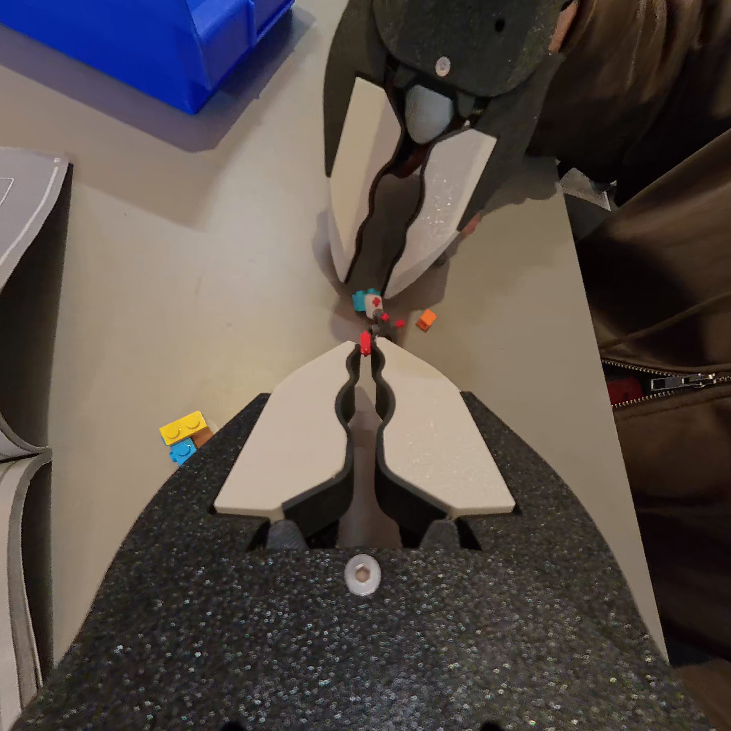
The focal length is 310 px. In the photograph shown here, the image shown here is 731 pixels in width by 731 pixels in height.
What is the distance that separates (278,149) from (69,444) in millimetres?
221

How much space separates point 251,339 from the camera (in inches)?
6.70

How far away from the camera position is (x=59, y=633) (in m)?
0.113

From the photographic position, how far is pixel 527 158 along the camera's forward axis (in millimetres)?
313

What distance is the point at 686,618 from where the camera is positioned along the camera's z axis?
0.202 m

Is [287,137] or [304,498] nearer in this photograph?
[304,498]

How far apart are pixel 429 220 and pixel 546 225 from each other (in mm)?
191

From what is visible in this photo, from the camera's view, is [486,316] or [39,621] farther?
[486,316]

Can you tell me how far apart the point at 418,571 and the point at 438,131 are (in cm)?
19.4

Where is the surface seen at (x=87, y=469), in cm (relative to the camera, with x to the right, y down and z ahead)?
(-11.9, 4.4, 13.1)

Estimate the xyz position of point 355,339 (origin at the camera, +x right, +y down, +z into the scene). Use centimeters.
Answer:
(-0.6, -1.6, 18.8)

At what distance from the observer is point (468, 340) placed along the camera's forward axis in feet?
0.699

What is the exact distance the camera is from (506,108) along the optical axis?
0.133 meters

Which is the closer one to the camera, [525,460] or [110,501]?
[525,460]

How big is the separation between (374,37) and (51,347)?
19.7cm

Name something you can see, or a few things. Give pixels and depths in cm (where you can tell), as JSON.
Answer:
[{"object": "blue bin", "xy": [138, 47], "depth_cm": 17.7}, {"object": "brown jacket", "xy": [664, 316], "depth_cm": 23.2}, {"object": "assembly", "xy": [375, 310], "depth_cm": 19.1}, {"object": "open booklet", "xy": [23, 237], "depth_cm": 13.4}, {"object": "small red pin", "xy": [365, 342]}]

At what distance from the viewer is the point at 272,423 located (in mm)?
84

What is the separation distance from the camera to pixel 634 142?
0.914 ft
